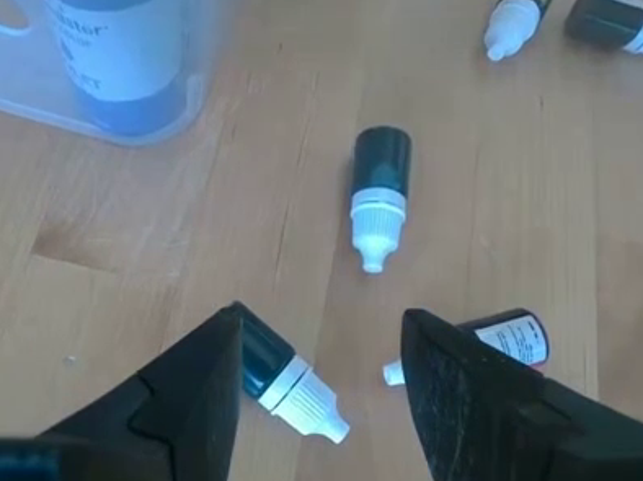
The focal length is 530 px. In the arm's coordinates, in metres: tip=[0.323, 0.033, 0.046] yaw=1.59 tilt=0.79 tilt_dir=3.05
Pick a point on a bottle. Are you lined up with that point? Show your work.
Bottle: pixel (614, 22)
Going straight down, the gripper lands at: (291, 385)
Error right in the image ≈ 0.133 m
Error up in the image ≈ 0.146 m
Image right, in the arm's axes = (cos(yaw), sin(yaw)) = (cos(1.59), sin(1.59)) = (-0.019, 1.000)
Image up, in the arm's axes = (-sin(yaw), cos(yaw)) = (-1.000, -0.019)
Move = error right × image right + error up × image up = 0.133 × (-0.019, 1.000) + 0.146 × (-1.000, -0.019) = (-0.149, 0.130) m
Goal = tip + move = (0.323, 0.033) + (-0.149, 0.130) = (0.174, 0.163) m
Length of the move = √((-0.149)² + 0.130²) = 0.198 m
Lined up (within 0.02 m)? 0.198 ≥ 0.02, so no
